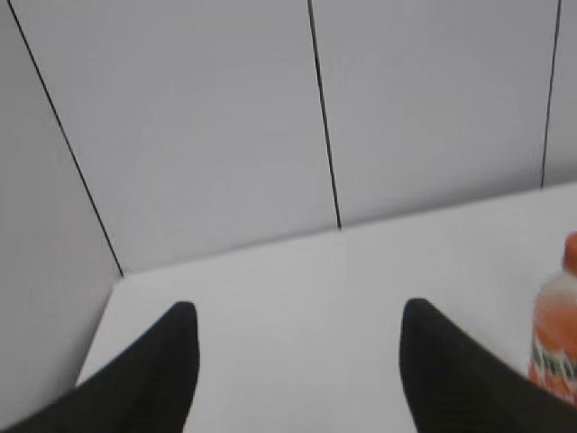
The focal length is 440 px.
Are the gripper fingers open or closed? open
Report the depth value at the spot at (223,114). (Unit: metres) Approximately 0.690 m
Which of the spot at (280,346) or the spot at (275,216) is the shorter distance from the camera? The spot at (280,346)
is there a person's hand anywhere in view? No, none visible
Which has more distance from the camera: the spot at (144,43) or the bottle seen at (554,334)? The spot at (144,43)
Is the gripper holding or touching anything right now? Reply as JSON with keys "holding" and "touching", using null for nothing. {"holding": null, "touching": null}
